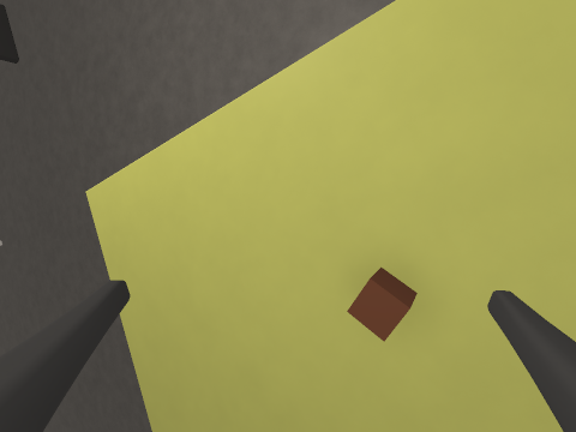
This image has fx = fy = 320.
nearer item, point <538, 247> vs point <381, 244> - Point <538, 247>
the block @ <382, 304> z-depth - 259 mm
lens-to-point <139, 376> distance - 508 mm
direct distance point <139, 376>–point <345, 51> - 541 mm
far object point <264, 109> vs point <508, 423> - Point <264, 109>
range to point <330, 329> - 328 mm
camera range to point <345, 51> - 290 mm
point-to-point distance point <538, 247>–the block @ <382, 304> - 124 mm
